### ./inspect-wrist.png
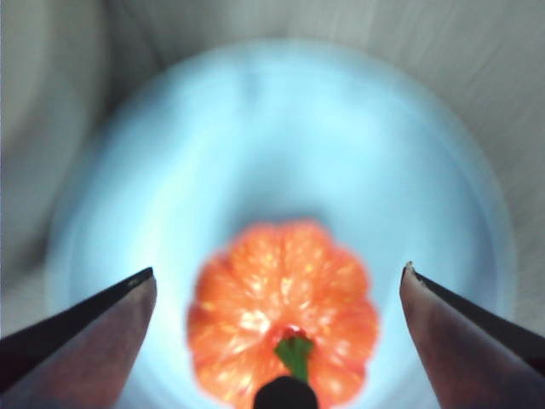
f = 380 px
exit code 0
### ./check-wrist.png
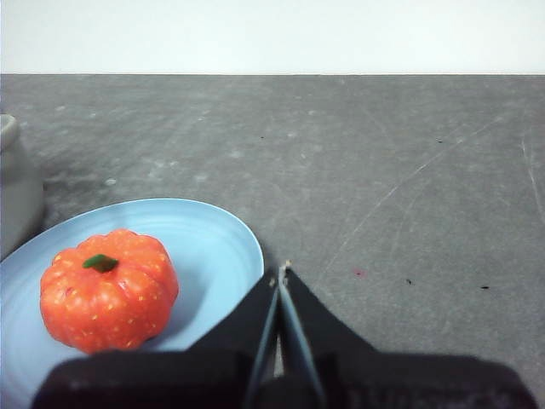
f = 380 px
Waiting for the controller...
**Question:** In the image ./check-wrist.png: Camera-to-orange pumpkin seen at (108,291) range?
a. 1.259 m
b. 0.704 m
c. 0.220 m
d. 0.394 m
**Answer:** c.

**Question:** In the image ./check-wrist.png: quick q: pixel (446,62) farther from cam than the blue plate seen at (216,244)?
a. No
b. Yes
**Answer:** b.

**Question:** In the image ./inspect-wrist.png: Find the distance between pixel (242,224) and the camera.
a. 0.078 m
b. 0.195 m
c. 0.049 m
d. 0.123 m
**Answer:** b.

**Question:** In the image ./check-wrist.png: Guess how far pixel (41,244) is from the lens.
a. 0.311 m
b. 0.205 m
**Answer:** a.

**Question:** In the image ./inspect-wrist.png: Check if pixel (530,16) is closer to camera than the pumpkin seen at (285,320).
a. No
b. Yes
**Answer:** a.

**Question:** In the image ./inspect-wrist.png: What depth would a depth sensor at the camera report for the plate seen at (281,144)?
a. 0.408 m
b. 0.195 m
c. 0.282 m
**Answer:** b.

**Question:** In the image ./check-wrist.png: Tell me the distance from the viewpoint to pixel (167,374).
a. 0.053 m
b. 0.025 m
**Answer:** a.

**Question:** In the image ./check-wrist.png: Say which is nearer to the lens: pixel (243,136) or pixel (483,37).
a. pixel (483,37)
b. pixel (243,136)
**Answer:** b.

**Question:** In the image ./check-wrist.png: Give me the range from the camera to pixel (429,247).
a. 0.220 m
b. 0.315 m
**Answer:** b.

